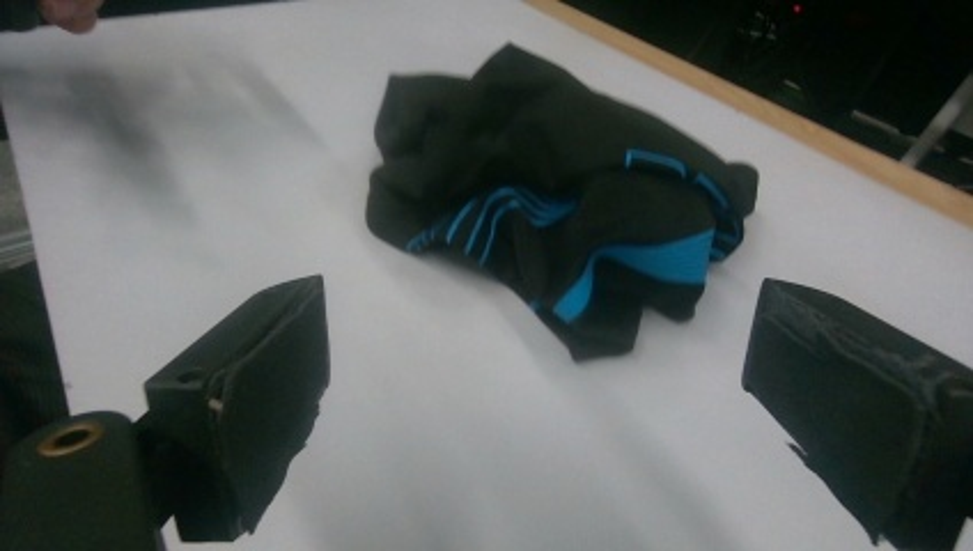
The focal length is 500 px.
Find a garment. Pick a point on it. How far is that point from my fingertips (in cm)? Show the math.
Where the fingertips would meet: at (525, 304), depth ≈ 11.2 cm
Garment: at (535, 177), depth ≈ 24.8 cm
Ahead = object depth − fingertip depth = 24.8 − 11.2 = 13.6 cm
Right of the fingertips ≈ 1.6 cm
Down from the fingertips ≈ -5.5 cm
Total distance = √(ahead² + right² + down²) = √(13.6² + 1.6² + (-5.5)²) = 14.8 cm
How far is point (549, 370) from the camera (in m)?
0.230
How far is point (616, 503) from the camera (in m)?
0.189
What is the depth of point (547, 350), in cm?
23.7
